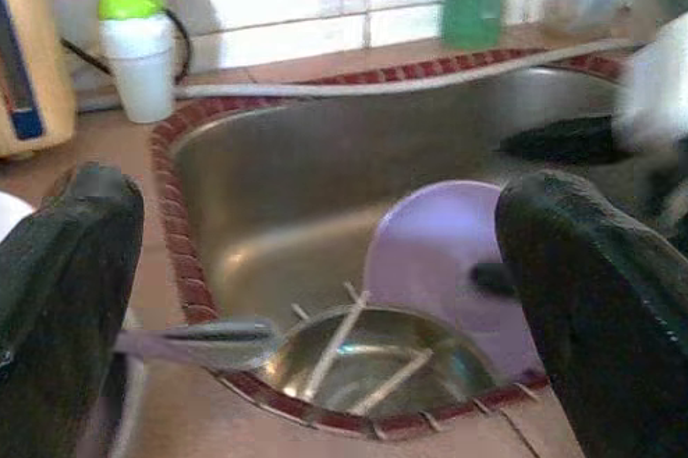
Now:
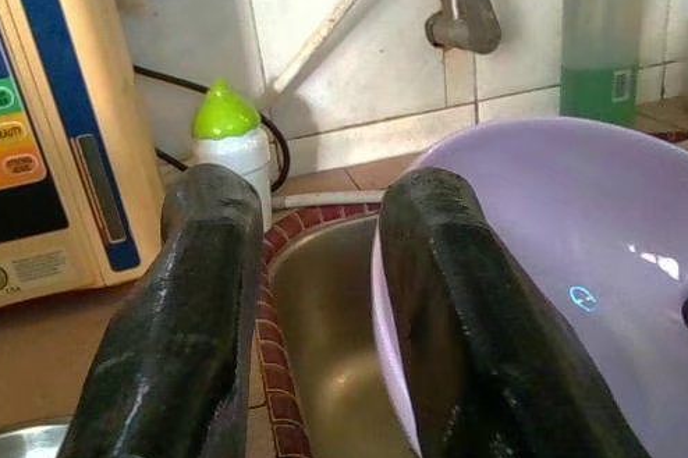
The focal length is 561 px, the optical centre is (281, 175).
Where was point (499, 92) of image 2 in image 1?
[388, 4]
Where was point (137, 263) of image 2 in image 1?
[43, 133]
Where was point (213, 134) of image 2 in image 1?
[118, 15]
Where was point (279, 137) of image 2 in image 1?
[182, 31]
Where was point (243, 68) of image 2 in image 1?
out of view
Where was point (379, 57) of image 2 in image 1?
out of view
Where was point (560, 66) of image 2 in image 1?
out of view
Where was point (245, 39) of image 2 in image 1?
out of view
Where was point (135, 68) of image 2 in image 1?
out of view
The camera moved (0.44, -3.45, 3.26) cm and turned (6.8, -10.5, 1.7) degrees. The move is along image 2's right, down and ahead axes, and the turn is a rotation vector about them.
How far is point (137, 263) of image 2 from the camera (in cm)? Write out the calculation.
Same point in image 1: (43, 133)
Lens distortion: small
Without the rotation = (43, 133) rotated by (-6.8, 10.5, -1.7) degrees = (157, 206)
Disparity in y = 206 - 263 = -57 px
Pixels from centre = 206 - 175 = 31 px
Depth = (focal length × move down - pixels from centre × move ahead) / disparity = (561 × (-3.45) - 31 × 3.26) / (-57) = (-1935.45 - 101.06) / (-57) = -2036.51 / (-57) = 35.7 cm
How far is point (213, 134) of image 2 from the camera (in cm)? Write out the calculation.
Same point in image 1: (118, 15)
Lens distortion: small
Without the rotation = (118, 15) rotated by (-6.8, 10.5, -1.7) degrees = (224, 92)
Disparity in y = 92 - 134 = -42 px
Pixels from centre = 92 - 175 = -83 px
Depth = (focal length × move down - pixels from centre × move ahead) / disparity = (561 × (-3.45) - (-83) × 3.26) / (-42) = (-1935.45 - (-270.58)) / (-42) = -1664.87 / (-42) = 39.6 cm
